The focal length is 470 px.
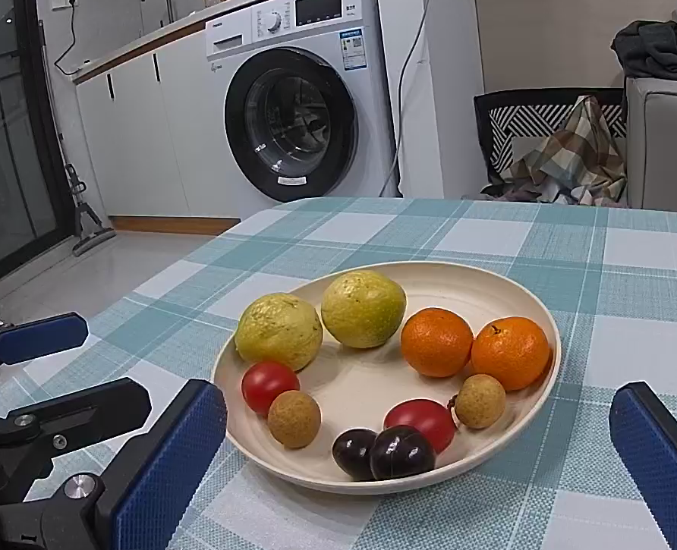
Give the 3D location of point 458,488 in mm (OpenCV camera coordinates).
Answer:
(50, 96, 187)

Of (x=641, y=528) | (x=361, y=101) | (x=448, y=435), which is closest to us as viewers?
(x=641, y=528)

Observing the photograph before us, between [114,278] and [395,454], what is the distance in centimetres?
183.5

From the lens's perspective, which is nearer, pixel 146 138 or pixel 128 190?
pixel 146 138

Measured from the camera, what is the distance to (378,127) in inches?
46.99

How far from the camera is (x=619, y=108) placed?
124.9cm

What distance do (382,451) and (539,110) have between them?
1.513m

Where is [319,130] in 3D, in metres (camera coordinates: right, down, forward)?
(-0.067, -0.455, 1.429)

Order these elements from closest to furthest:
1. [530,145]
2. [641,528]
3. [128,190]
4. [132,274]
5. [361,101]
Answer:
[641,528] → [361,101] → [530,145] → [132,274] → [128,190]

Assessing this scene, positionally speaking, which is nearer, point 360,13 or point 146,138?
point 360,13

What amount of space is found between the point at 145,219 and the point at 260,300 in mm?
2056

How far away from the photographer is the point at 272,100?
140.6 centimetres

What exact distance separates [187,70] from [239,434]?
1.610 metres

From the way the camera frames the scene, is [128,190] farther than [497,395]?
Yes

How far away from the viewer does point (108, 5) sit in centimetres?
195.2

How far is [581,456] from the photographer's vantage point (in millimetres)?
182

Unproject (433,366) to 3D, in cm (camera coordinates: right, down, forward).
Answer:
(5.0, 4.9, 24.1)

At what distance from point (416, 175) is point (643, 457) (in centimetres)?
121.8

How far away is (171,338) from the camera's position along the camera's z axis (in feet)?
1.168

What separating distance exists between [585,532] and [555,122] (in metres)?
1.510

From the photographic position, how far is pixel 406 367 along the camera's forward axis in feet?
0.874

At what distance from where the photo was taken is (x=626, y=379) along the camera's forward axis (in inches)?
8.44

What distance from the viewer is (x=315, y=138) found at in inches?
56.69
